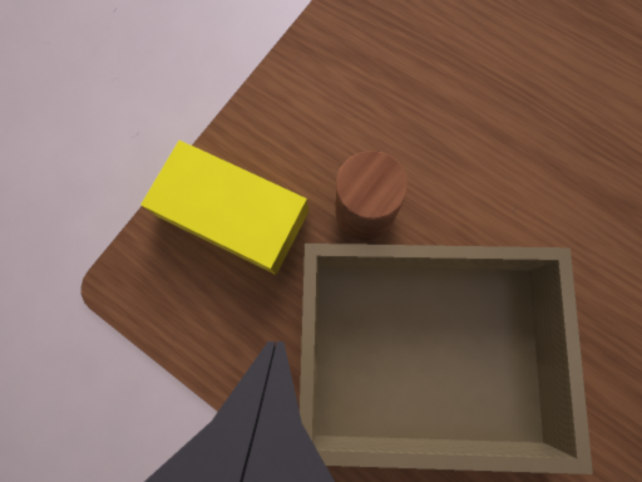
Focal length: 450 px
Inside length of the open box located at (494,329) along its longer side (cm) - 12 centimeters
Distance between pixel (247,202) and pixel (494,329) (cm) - 15 centimeters
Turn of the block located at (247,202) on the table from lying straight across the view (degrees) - 26°
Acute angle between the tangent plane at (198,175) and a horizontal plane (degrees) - 0°
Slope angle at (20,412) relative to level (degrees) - 0°
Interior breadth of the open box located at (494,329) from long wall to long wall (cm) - 9 centimeters
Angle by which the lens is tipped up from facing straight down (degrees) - 13°
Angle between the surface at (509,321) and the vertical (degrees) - 90°
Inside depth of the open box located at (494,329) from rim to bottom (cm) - 3 centimeters
